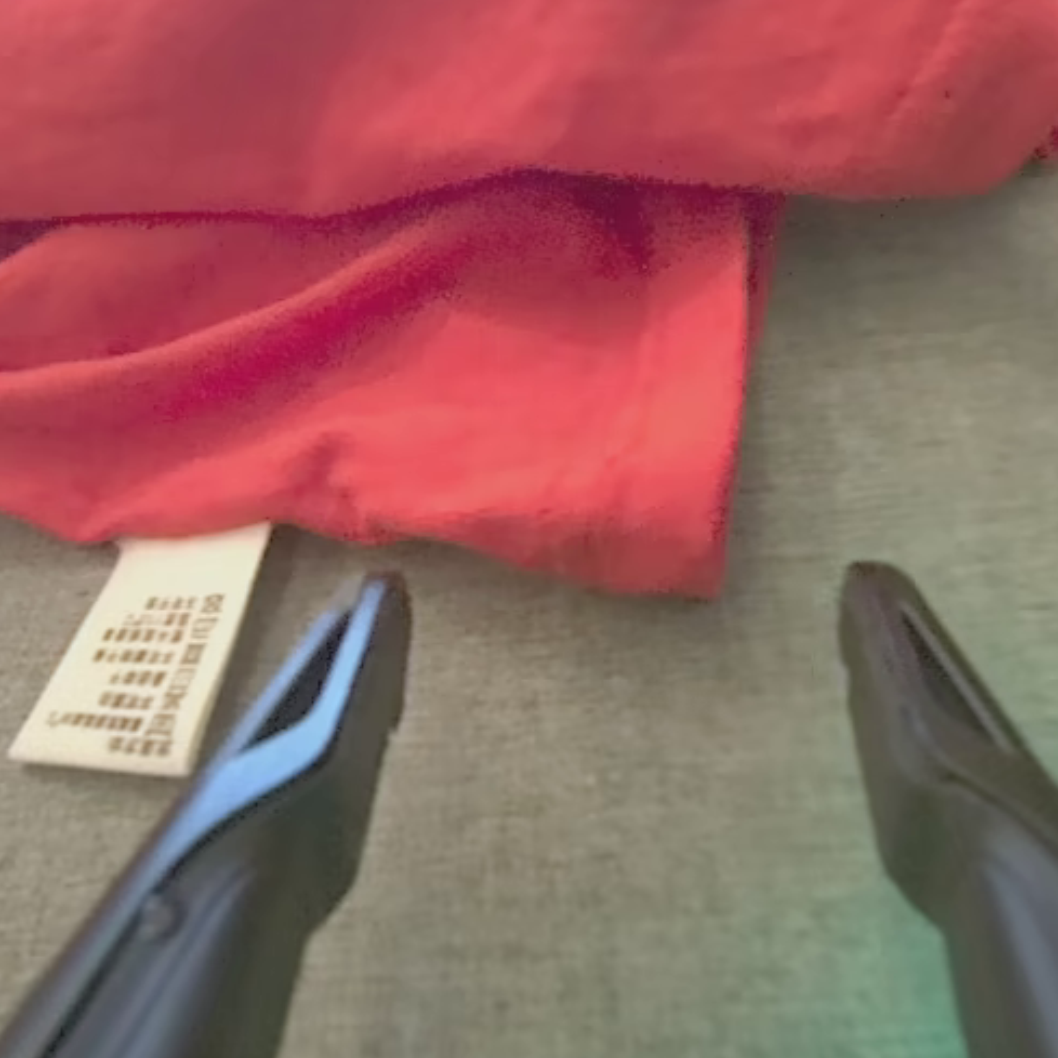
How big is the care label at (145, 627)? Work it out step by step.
Real span ≈ 3.6 cm
Opposite edges: (98, 771), (174, 540)
Span in pixels = √((174 - 98)² + (771 - 540)²) = 243 px
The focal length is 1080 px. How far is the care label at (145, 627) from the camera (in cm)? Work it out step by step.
Distance = focal length × real span / span in pixels = 1080 × 3.6 / 243 = 16.0 cm
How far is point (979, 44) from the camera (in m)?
0.155
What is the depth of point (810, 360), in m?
0.180
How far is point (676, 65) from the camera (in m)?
0.162
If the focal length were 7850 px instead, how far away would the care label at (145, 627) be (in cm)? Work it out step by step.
Distance = focal length × real span / span in pixels = 7850 × 3.6 / 243 = 116.3 cm
